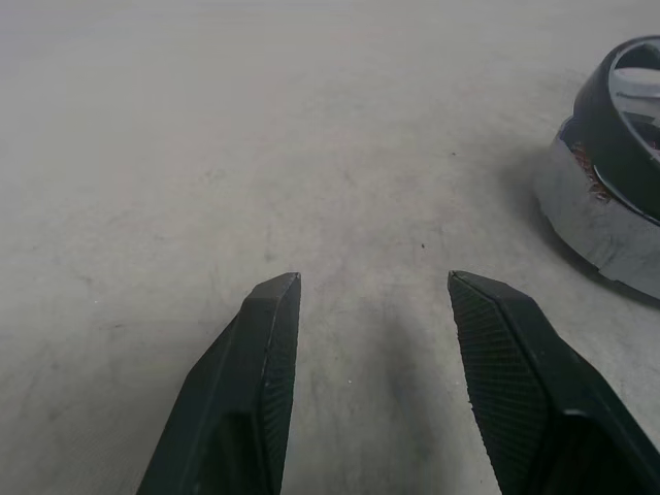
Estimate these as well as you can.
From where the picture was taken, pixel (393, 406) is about 89mm away.
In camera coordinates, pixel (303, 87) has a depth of 187mm.
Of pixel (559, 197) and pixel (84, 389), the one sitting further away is pixel (559, 197).
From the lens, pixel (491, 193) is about 149mm away.
